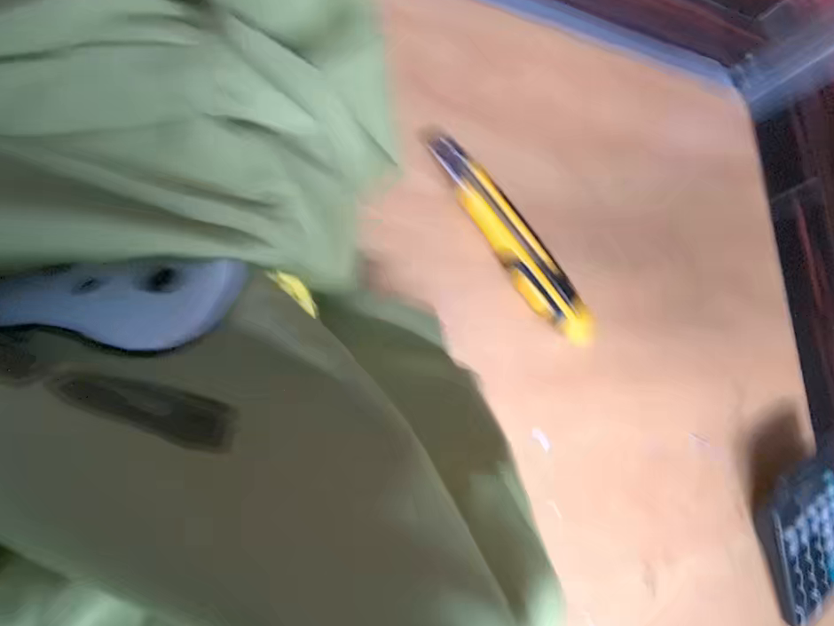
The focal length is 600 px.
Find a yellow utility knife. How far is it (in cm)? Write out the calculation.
Location: (518, 248)
Endpoints: (433, 135), (585, 342)
Span in the image = sqrt((585 - 433)**2 + (342 - 135)**2) = 257 px
Real span ~ 16.6 cm
Distance from the camera = focal length * real span / span in the image = 600 * 16.6 / 257 = 38.8 cm
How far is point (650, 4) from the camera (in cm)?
54.5
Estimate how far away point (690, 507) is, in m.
0.481
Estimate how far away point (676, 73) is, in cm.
58.2
